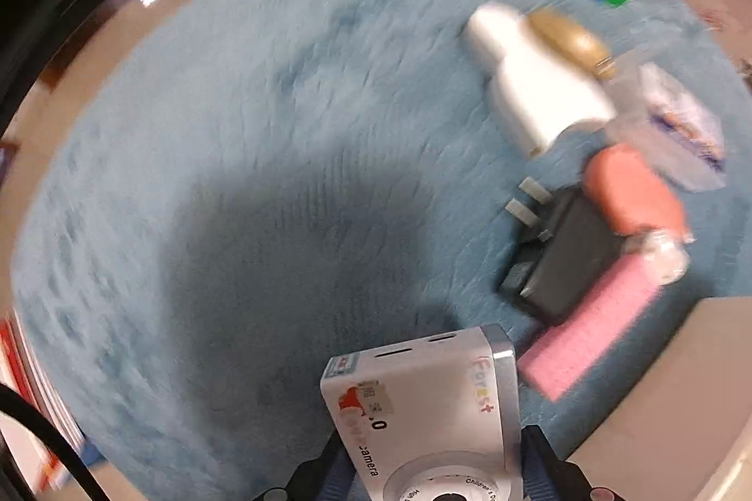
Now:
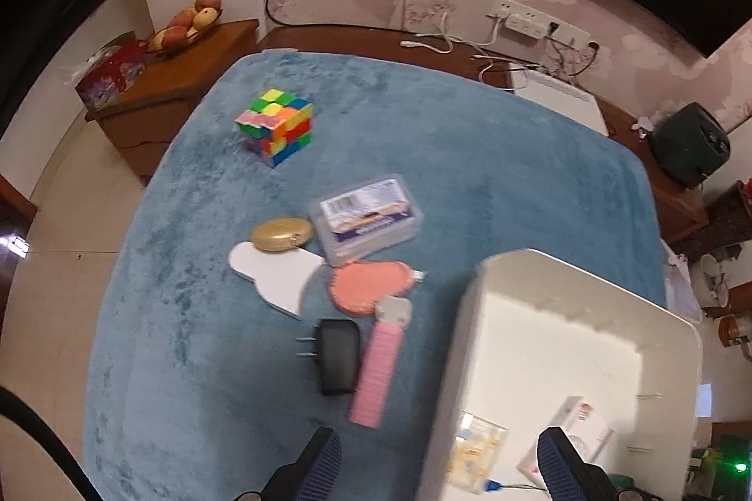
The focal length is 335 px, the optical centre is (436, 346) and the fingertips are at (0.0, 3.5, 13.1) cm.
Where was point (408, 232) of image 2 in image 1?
[699, 183]
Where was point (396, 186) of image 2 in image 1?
[717, 127]
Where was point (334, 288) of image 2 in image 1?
[609, 161]
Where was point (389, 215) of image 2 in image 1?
[703, 148]
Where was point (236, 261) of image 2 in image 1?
[492, 22]
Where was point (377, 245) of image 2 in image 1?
[666, 163]
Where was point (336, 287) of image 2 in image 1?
[613, 163]
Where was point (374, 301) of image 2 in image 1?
[648, 225]
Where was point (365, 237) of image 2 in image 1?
[670, 144]
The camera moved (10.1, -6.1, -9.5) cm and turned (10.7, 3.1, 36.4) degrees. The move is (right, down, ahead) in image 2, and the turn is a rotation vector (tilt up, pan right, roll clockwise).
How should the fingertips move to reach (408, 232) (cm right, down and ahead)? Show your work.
Match in image 1: (699, 183)
Lens distortion: too large to triangulate
Estimated depth ≈ 28.0 cm
Right of the camera ≈ -2.4 cm
Down from the camera ≈ -10.0 cm
From the fingertips = (right, down, depth) - fingertips = (-2.4, -10.0, 28.0) - (0.0, 3.5, 13.1) = (-2.4, -13.5, 14.9) cm
Between the fingers? no
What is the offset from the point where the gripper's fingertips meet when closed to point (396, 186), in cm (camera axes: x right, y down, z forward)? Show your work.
Match in image 1: (717, 127)
Lens distortion: too large to triangulate
Estimated depth ≈ 26.7 cm
Right of the camera ≈ -3.4 cm
Down from the camera ≈ -13.9 cm
From the fingertips = (right, down, depth) - fingertips = (-3.4, -13.9, 26.7) - (0.0, 3.5, 13.1) = (-3.4, -17.4, 13.6) cm
Between the fingers? no
